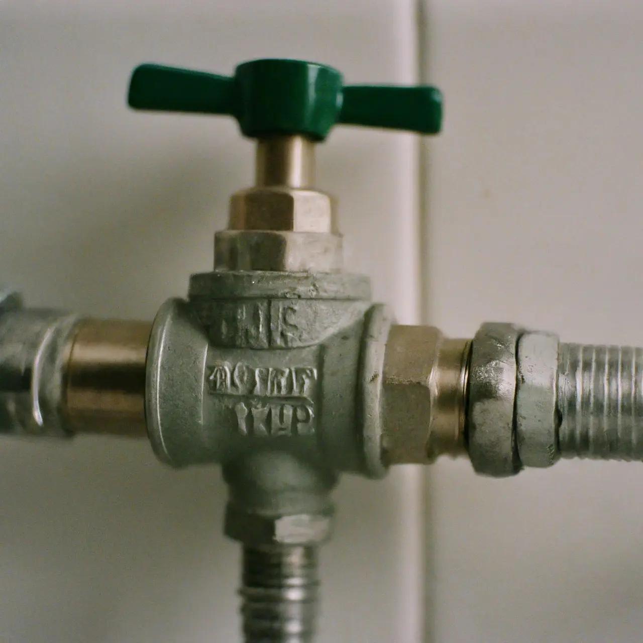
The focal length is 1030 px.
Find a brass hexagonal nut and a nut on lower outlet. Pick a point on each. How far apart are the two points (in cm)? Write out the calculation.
Brass hexagonal nut: at (422, 394), depth: about 19.4 cm
Nut on lower outlet: at (277, 528), depth: about 20.3 cm
Offset across the image: about 3.9 cm
Depth offset = 20.3 - 19.4 = 0.9 cm
Total distance = sqrt(offset across the image^2 + depth offset^2) = sqrt(3.9^2 + 0.9^2) = 4.0 cm
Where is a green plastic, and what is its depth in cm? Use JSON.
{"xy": [287, 100], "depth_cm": 20.0}
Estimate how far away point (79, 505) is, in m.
0.249
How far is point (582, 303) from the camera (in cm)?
23.7
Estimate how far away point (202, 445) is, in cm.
20.2
